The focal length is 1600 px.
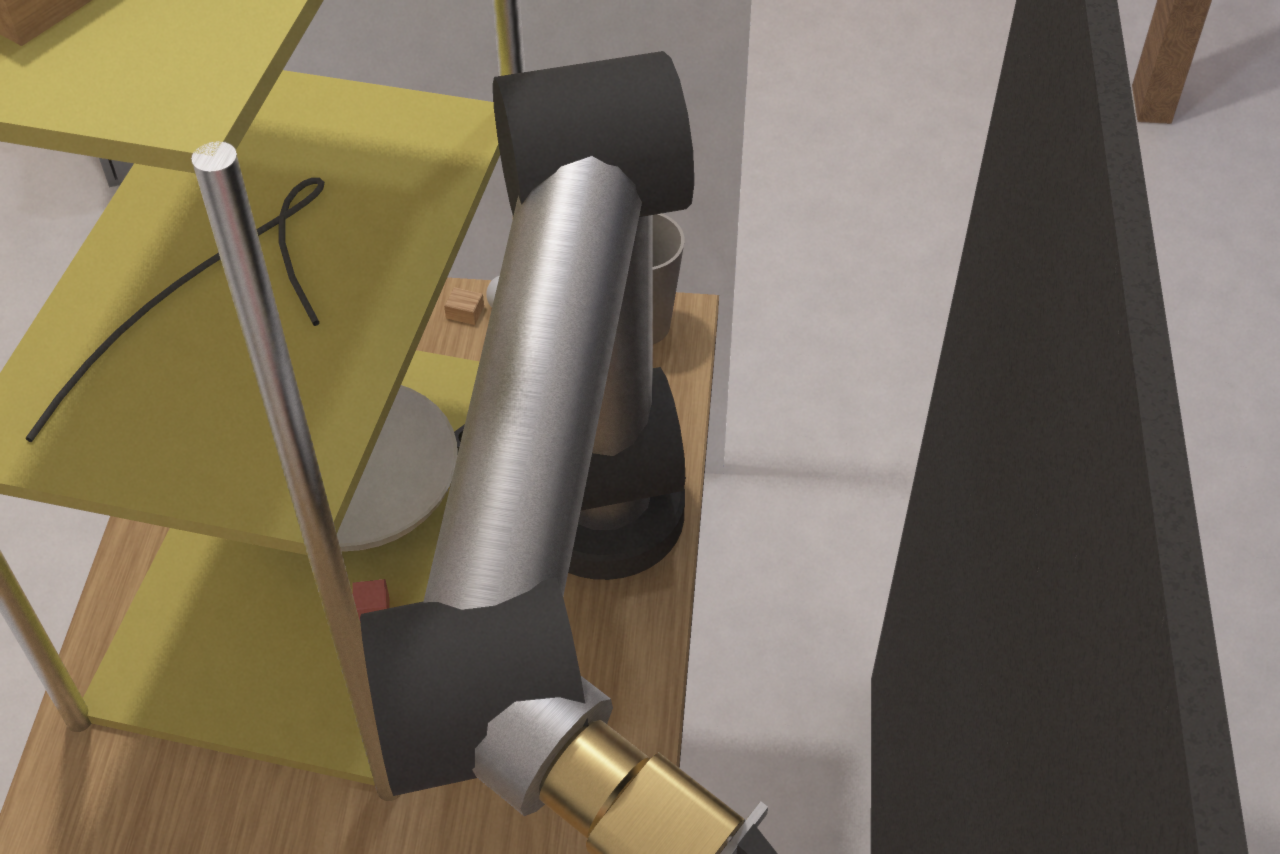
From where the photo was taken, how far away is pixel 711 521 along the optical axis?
2.271m

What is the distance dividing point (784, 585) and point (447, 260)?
3.851ft

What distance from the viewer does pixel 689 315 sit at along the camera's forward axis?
153.9 cm

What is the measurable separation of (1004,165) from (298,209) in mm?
554

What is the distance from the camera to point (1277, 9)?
3005 mm

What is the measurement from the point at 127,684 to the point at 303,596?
153 millimetres

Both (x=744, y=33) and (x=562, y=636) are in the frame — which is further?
(x=744, y=33)

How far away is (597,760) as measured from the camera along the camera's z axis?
873mm

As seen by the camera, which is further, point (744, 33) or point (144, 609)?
point (744, 33)

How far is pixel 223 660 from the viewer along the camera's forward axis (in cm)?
128.6

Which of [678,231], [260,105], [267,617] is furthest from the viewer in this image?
[678,231]

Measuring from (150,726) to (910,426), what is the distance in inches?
54.88

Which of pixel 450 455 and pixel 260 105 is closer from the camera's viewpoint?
pixel 260 105

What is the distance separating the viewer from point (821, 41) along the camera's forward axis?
9.682ft

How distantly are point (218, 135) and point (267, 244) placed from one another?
40.5cm

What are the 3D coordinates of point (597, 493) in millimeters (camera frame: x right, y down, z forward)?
(-34, 53, 1273)

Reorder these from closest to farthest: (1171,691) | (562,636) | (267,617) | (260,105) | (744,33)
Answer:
(1171,691), (260,105), (562,636), (267,617), (744,33)

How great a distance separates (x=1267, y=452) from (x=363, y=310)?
167.2 cm

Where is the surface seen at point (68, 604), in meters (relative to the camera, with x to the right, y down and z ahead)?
(-0.781, 0.243, 2.188)

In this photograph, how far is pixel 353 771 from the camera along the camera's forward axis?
1225 millimetres

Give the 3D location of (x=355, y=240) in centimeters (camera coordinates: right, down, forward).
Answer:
(-20.3, -13.3, 114.2)

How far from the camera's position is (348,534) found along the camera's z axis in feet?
4.453

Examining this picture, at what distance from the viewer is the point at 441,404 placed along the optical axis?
1.453 m
